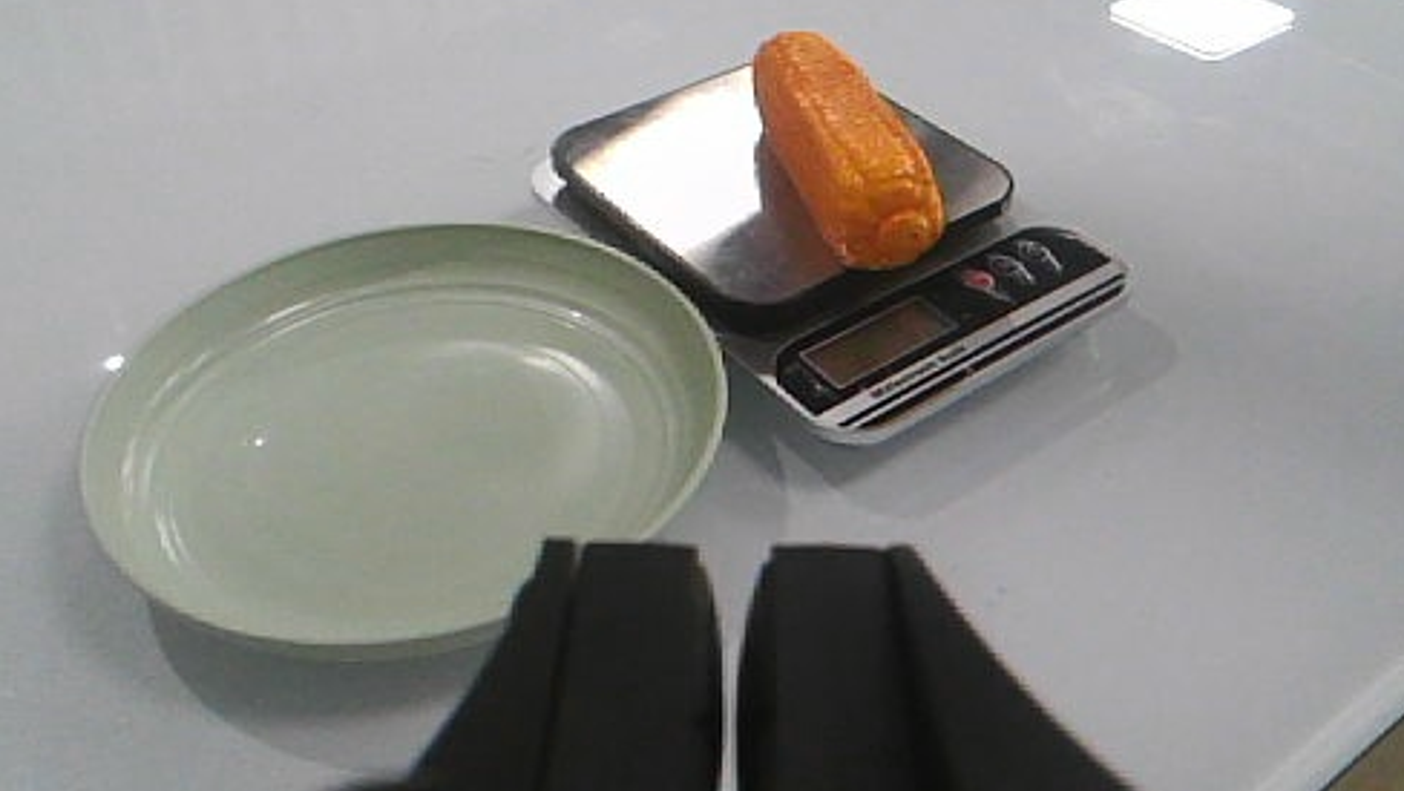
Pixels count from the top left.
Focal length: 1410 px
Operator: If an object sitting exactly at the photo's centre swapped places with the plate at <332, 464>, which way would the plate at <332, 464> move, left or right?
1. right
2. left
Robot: 1
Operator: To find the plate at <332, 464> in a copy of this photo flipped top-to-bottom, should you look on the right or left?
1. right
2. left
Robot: 2
